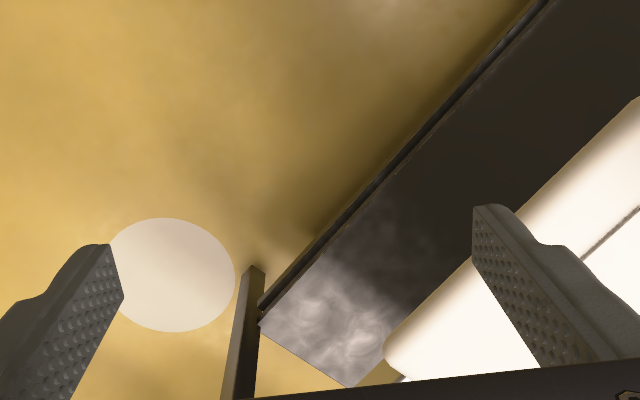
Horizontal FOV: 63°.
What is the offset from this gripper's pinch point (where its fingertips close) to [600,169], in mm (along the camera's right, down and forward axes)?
(242, -42, 270)

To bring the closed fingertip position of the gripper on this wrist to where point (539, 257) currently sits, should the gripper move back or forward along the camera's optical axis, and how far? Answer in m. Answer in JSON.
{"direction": "back", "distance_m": 0.037}

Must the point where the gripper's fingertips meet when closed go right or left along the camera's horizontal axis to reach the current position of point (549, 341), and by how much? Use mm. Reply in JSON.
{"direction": "right", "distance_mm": 57}

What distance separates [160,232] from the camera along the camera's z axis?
4.486 feet

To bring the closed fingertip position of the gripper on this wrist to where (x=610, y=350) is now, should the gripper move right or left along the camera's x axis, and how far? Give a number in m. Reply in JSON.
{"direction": "right", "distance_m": 0.061}

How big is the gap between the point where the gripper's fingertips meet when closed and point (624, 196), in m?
0.387

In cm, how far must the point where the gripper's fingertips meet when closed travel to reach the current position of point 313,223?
121.7

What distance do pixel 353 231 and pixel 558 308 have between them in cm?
101.4

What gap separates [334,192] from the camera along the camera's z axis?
4.425 feet

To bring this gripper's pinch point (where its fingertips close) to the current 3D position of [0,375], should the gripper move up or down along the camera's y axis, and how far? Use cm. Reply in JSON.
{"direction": "down", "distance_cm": 1.9}

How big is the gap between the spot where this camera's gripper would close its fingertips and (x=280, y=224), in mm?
1218

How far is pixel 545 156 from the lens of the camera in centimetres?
107.8

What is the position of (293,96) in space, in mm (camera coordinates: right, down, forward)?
(-64, -249, 1250)

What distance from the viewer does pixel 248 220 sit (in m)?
1.367

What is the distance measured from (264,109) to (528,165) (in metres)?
0.613

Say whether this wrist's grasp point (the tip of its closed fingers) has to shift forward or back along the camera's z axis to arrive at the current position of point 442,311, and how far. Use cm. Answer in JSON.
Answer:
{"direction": "forward", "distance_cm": 31.8}

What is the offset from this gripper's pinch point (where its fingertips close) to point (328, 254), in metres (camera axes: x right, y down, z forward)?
(0.026, 0.103, 0.977)

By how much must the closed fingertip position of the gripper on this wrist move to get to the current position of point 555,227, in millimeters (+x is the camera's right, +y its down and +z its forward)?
(212, 7, 288)

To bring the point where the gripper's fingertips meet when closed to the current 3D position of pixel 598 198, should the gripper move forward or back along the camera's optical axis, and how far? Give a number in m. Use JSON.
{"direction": "forward", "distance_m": 0.279}

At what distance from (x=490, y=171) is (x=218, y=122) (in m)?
0.642
